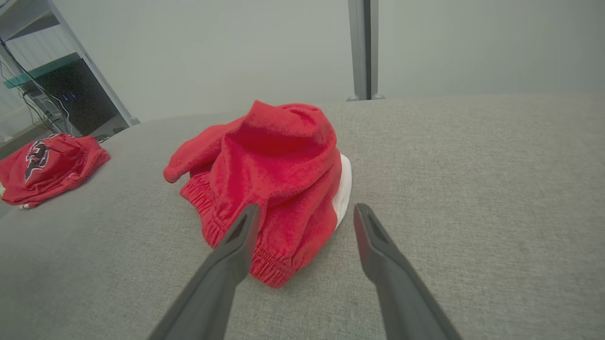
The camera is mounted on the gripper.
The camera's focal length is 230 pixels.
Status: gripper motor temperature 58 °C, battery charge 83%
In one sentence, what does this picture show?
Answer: A crumpled red piece of fabric lies on a grey surface in front of two dark gripper fingers, with another red cloth off to the left.
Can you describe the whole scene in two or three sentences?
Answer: A rumpled red cloth with ribbed edges and a bit of white showing at its right side sits on a broad grey surface, with two dark gripper fingers reaching in from the bottom. A second red cloth with a dark and white design lies at the far left. Behind the surface is a pale wall or panel with a dark vertical strip, and a dark screen-like object and cables can be seen at the upper left.
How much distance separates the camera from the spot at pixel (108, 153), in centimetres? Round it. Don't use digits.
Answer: forty-one centimetres
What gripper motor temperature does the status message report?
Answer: The gripper motor temperature is 58 °C.
